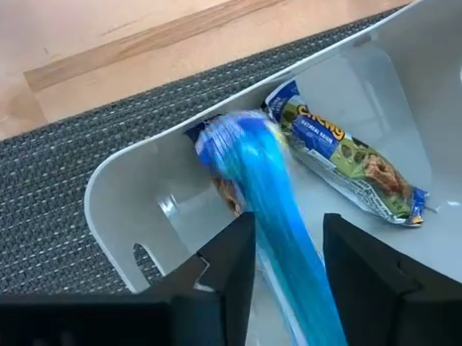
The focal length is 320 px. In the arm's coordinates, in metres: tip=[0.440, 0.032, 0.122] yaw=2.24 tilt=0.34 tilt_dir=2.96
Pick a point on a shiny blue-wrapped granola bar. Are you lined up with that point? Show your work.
Shiny blue-wrapped granola bar: pixel (266, 199)
Where the gripper would land: (270, 210)
Offset right in the picture ≈ 0.000 m
Offset up in the picture ≈ 0.004 m
Picture right, in the arm's axes = (cos(yaw), sin(yaw)) = (cos(2.24), sin(2.24)) = (-0.620, 0.784)
Picture up, in the arm's axes = (-sin(yaw), cos(yaw)) = (-0.784, -0.620)
Move = offset right × picture right + offset up × picture up = 0.000 × (-0.620, 0.784) + 0.004 × (-0.784, -0.620) = (-0.003, -0.002) m
Target = tip + move = (0.440, 0.032) + (-0.003, -0.002) = (0.437, 0.030) m
Distance to move = √((-0.003)² + (-0.002)²) = 0.004 m
Lined up (within 0.02 m)? 0.004 < 0.02, so yes
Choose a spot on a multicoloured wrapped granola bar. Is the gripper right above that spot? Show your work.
Multicoloured wrapped granola bar: pixel (349, 164)
Where the gripper would land: (270, 210)
Offset right in the picture ≈ 0.063 m
Offset up in the picture ≈ 0.012 m
Picture right, in the arm's axes = (cos(yaw), sin(yaw)) = (cos(2.24), sin(2.24)) = (-0.620, 0.784)
Picture up, in the arm's axes = (-sin(yaw), cos(yaw)) = (-0.784, -0.620)
Move = offset right × picture right + offset up × picture up = 0.063 × (-0.620, 0.784) + 0.012 × (-0.784, -0.620) = (-0.048, 0.042) m
Target = tip + move = (0.440, 0.032) + (-0.048, 0.042) = (0.392, 0.074) m
Distance to move = √((-0.048)² + 0.042²) = 0.064 m
Lined up (within 0.02 m)? 0.064 ≥ 0.02, so no
